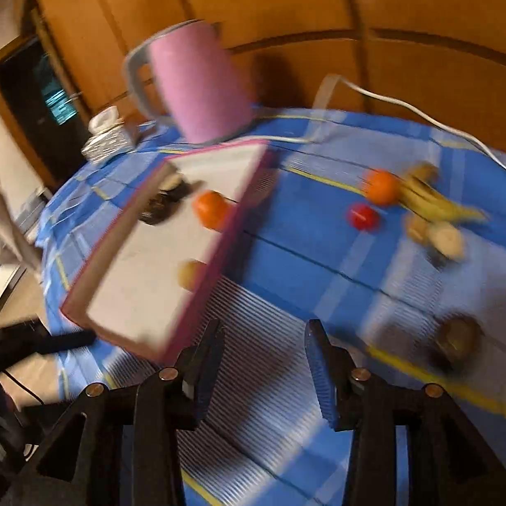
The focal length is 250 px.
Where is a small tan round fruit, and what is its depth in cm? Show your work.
Position in the image: (190, 268)
Edge pixels: (182, 287), (195, 260)
Span in pixels = √((195 - 182)² + (287 - 260)²) = 30 px
Actual span ≈ 2.7 cm
Depth = focal length · actual span / span in pixels = 250 · 2.7 / 30 = 22.5 cm
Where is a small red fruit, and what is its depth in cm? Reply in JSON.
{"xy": [362, 216], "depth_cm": 21.5}
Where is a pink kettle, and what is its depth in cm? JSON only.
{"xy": [199, 86], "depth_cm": 33.4}
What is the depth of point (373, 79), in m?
0.327
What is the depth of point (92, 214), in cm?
43.1
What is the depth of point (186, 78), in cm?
32.0
